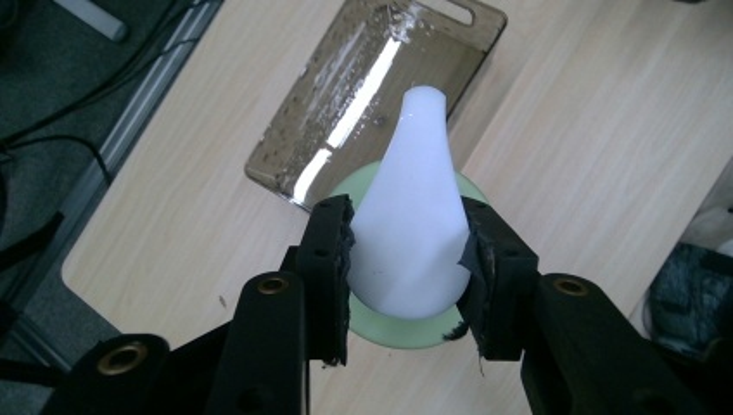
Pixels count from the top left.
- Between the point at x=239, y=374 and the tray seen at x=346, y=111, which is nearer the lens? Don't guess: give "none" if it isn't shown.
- The point at x=239, y=374
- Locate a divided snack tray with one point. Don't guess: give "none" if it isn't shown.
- none
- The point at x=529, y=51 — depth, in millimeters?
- 418 millimetres
